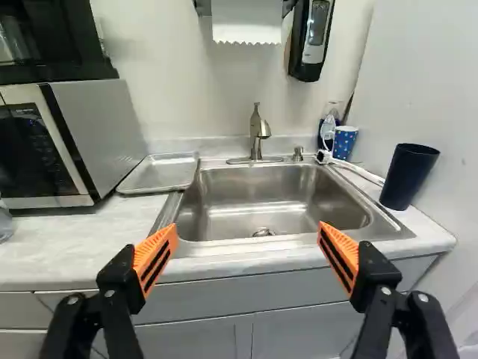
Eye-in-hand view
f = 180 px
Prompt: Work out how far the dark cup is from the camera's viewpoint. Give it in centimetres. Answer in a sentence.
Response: From the look of it, the dark cup is 44.1 cm from the camera.

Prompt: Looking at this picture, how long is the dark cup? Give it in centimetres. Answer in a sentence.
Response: The true length of the dark cup, not its pixel size, is 18.3 cm.

